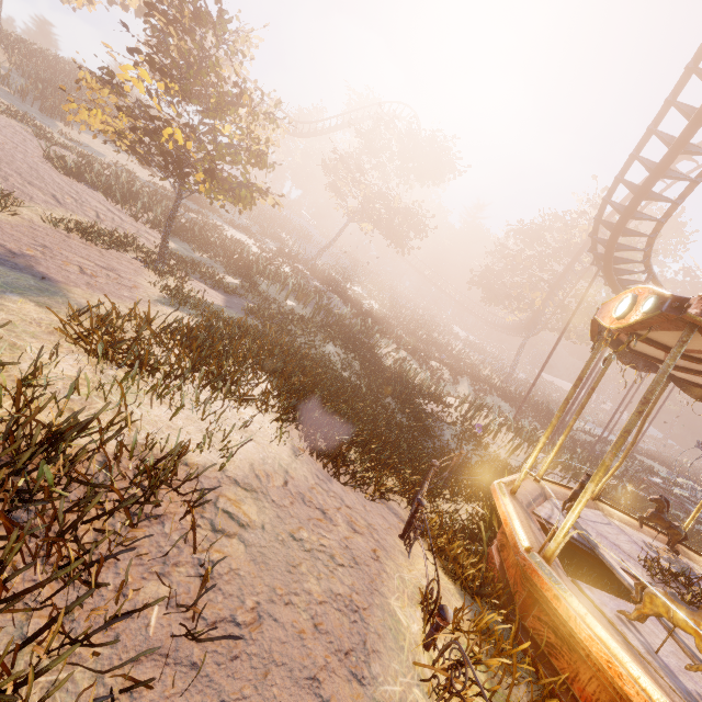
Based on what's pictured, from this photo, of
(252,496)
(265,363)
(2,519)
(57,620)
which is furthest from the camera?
(265,363)

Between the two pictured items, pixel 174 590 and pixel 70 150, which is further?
pixel 70 150

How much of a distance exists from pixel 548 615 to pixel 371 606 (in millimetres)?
2544

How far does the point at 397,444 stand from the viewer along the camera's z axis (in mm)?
9906

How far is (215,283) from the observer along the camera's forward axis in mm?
13477

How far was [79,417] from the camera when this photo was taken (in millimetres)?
3412

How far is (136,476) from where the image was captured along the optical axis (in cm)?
305

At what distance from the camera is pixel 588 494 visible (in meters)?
4.34

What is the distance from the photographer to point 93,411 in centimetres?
358

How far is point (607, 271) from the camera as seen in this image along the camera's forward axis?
15539 mm

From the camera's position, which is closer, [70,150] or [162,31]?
[162,31]

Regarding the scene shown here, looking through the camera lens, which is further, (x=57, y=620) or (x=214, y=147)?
(x=214, y=147)

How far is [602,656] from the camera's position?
3.41 m

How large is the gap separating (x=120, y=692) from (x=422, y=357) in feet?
78.8

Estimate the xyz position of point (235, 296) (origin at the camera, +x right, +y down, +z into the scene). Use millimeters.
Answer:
(-4353, -2042, 13203)

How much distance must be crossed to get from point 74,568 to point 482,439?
43.5ft

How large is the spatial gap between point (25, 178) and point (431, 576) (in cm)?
1679

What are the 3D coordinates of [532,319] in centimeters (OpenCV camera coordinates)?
(1870, -322, 3616)

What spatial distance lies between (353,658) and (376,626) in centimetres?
51

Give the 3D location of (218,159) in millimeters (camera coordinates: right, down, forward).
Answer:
(-3901, -5649, 10359)

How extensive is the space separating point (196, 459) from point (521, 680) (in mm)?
4527

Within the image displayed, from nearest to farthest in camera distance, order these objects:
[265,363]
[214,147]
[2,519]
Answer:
1. [2,519]
2. [265,363]
3. [214,147]

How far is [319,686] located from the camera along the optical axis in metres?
2.46
